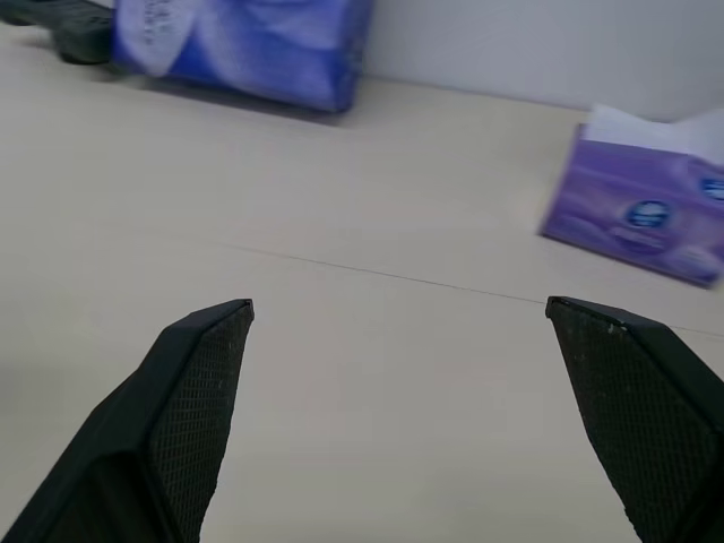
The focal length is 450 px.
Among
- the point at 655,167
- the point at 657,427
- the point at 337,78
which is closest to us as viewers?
the point at 657,427

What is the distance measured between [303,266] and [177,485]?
0.667 ft

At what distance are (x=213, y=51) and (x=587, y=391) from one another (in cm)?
46.3

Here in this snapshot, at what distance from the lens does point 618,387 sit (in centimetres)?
7.7

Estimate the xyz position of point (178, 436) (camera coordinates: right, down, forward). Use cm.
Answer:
(-2.6, 2.4, 6.4)

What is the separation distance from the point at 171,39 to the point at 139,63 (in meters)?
0.045

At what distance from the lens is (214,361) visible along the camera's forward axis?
7.9cm

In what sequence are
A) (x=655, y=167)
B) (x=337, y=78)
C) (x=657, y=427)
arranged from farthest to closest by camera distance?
(x=337, y=78), (x=655, y=167), (x=657, y=427)

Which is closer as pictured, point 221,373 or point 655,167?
point 221,373

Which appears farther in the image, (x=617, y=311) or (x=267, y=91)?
(x=267, y=91)

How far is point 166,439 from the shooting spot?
0.201 feet

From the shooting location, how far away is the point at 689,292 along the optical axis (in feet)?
0.983

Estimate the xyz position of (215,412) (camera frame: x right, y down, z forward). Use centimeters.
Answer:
(-2.5, 2.5, 7.9)

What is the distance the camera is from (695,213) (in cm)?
28.6

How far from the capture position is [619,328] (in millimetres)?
77

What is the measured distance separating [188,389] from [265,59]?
429 mm

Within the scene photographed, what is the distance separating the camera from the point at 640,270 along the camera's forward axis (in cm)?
31.3

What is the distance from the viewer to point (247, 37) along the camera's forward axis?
1.401 feet

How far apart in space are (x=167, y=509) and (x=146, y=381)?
0.059ft

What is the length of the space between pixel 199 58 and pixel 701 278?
0.469 m

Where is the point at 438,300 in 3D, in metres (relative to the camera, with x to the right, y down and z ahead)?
(0.046, 0.017, 0.257)

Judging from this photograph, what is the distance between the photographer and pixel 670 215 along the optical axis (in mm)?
293

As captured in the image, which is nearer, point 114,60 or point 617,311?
point 617,311
